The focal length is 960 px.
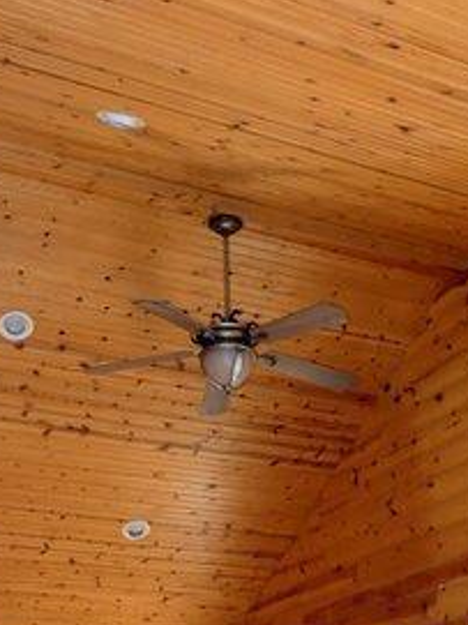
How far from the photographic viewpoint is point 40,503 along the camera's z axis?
6288 mm

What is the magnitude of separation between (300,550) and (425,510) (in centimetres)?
156

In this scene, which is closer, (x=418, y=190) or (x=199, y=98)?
(x=199, y=98)

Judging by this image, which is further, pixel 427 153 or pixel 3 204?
pixel 3 204

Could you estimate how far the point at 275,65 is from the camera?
2.92 metres

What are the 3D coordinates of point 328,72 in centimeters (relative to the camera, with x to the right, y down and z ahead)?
(28, -71, 291)

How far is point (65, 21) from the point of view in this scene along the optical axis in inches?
112

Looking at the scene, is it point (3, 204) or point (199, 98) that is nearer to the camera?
point (199, 98)

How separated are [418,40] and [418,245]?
2627 millimetres

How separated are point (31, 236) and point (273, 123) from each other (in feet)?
6.24

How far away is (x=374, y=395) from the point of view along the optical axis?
6.37 m

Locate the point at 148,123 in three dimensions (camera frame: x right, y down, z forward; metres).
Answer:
(-0.31, -0.69, 3.57)

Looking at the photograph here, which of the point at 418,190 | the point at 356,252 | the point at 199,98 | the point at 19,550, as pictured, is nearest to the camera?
the point at 199,98

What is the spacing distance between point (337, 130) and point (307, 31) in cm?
77

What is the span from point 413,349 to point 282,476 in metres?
1.34

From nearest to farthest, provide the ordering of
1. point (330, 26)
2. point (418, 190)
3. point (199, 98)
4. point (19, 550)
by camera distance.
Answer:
1. point (330, 26)
2. point (199, 98)
3. point (418, 190)
4. point (19, 550)

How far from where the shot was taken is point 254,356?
4.20m

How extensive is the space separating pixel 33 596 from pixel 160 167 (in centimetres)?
408

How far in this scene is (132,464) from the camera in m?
6.23

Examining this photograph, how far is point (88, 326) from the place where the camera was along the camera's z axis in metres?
5.41

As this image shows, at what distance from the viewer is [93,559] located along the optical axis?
681 cm

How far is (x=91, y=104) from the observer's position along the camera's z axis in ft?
11.4

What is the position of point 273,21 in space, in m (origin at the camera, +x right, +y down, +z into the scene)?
(0.10, -0.78, 2.63)
